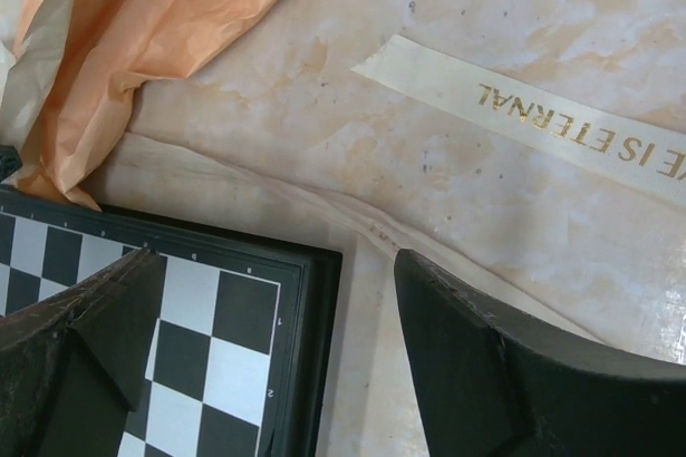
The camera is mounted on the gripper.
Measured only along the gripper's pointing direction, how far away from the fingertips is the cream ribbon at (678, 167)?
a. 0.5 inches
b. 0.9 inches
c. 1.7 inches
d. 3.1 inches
c. 1.7 inches
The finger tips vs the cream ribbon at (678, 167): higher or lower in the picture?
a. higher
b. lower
b. lower
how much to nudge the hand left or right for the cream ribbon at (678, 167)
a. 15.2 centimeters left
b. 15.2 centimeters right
b. 15.2 centimeters right
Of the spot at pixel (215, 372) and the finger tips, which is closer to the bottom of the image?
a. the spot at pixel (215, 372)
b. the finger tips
a. the spot at pixel (215, 372)
